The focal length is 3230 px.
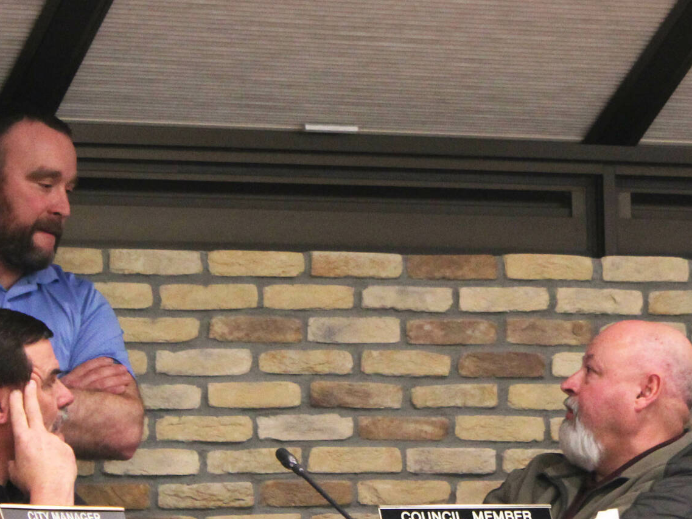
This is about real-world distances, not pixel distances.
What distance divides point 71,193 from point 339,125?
0.66 meters

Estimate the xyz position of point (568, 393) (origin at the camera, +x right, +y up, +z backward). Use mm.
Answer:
(483, -293, -7036)

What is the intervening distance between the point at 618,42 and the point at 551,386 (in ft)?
3.15

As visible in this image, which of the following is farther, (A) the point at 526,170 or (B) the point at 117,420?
(A) the point at 526,170

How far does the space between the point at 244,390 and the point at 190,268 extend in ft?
1.06

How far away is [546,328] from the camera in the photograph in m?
8.10

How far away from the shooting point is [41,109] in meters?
7.12

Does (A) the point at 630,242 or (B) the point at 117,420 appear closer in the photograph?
(B) the point at 117,420

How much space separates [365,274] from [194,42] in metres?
0.97

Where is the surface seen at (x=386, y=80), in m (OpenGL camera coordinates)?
(0.09, 0.42, -7.51)

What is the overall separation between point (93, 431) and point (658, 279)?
6.90 feet

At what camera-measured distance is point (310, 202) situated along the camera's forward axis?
791 centimetres

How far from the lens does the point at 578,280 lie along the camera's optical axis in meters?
8.16

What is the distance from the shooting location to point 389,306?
7.93 meters

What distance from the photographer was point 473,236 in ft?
26.5

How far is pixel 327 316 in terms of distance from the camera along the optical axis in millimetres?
7872

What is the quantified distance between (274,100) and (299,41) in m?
0.30

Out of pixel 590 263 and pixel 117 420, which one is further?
pixel 590 263

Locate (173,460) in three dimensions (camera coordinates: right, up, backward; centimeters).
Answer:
(-41, -48, -764)

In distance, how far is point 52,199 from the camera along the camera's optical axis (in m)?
7.03

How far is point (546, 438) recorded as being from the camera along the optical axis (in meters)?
8.03
